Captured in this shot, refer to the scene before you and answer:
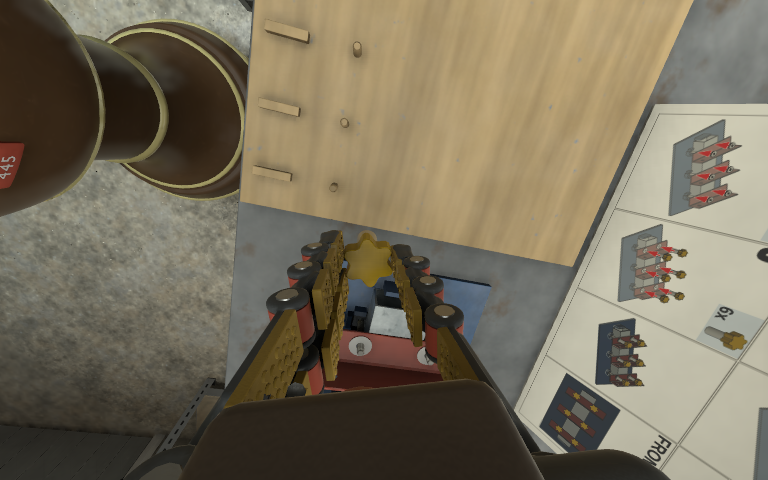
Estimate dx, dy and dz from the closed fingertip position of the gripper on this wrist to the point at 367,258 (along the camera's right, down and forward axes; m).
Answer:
(-0.001, -0.008, 0.009)

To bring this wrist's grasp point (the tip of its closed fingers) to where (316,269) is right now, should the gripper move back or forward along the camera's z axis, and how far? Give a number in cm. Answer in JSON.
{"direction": "back", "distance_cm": 4.5}

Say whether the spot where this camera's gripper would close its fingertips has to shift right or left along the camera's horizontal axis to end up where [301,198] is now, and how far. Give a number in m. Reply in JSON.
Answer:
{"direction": "left", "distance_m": 0.075}

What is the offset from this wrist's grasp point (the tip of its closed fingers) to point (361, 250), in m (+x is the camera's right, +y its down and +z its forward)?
(-0.005, -0.013, 0.007)

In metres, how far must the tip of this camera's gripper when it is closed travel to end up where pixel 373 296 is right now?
0.148

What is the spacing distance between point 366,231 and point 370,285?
0.050 m

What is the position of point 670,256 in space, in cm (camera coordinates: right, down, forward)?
(28.5, 1.6, 28.0)

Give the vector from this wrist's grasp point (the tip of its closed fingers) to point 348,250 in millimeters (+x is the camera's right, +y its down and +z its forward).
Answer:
(-13, -13, 7)

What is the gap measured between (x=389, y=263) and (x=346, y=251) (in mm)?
30

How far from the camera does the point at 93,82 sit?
1.318ft

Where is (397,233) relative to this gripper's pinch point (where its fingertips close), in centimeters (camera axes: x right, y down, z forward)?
(2.4, -2.7, 15.0)

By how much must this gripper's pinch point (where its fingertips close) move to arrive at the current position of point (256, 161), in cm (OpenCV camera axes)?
(-11.4, -9.6, 10.4)

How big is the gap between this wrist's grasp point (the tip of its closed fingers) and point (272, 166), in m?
0.172

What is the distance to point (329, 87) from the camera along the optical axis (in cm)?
25.7

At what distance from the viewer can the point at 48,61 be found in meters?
0.333

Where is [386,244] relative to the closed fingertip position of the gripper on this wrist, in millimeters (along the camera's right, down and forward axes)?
(11, -17, 13)

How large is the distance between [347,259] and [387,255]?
25mm

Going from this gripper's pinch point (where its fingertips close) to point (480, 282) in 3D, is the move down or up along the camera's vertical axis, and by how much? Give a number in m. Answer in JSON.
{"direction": "down", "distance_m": 0.032}

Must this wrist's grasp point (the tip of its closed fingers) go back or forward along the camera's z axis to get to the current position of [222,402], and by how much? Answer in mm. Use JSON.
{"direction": "back", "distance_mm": 106}

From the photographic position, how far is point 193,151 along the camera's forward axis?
788 millimetres
